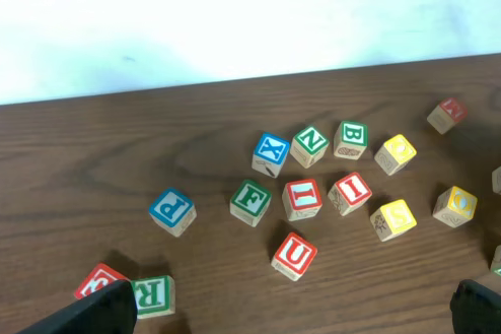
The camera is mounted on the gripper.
Input: Which side of the yellow cube @ (394, 221), left or right, should a spoon go if it must sit between the yellow cube @ (394, 221) and the block @ (252, 198) in the picture?
Output: left
Input: To get the block @ (252, 198) sliding away from the yellow cube @ (394, 221), which side of it do I hit, right or left, camera view?
Output: right
